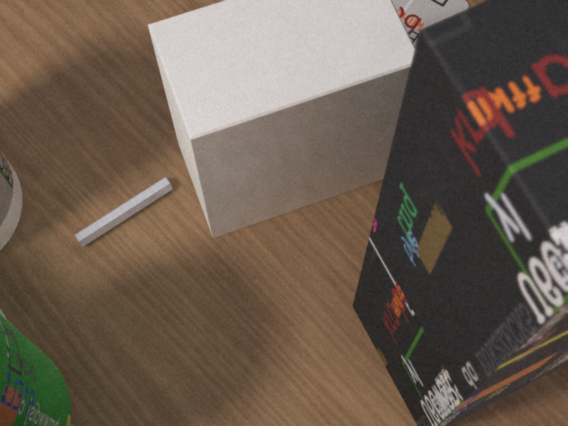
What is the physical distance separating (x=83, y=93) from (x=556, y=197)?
0.972 feet

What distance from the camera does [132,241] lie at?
0.40 metres

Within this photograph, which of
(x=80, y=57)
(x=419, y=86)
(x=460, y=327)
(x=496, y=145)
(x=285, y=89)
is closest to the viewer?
(x=496, y=145)

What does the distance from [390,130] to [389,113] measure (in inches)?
0.64

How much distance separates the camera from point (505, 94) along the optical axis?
0.18 m

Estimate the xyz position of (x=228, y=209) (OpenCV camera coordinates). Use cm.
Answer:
(-2.3, -0.1, 37.7)

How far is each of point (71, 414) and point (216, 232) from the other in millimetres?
96

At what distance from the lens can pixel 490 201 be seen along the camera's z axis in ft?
0.64

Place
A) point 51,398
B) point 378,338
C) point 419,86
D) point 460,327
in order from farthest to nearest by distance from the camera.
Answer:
point 378,338, point 51,398, point 460,327, point 419,86

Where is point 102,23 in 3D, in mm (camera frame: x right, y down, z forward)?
(-88, -91, 442)

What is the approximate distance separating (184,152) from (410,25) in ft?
0.43

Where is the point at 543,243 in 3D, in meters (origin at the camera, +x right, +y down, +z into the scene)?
(0.051, 0.006, 0.179)

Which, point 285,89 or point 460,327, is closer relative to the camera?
point 460,327

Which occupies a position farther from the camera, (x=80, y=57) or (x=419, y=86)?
(x=80, y=57)

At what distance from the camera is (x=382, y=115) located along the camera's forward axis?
1.139 ft

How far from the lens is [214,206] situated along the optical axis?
368 millimetres

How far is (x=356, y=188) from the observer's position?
0.41 m

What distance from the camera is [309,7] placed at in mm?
327

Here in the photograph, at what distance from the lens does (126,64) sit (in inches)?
17.06

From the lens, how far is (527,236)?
184mm

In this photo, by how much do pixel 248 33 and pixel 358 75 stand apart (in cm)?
4.2

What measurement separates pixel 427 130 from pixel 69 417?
220 mm
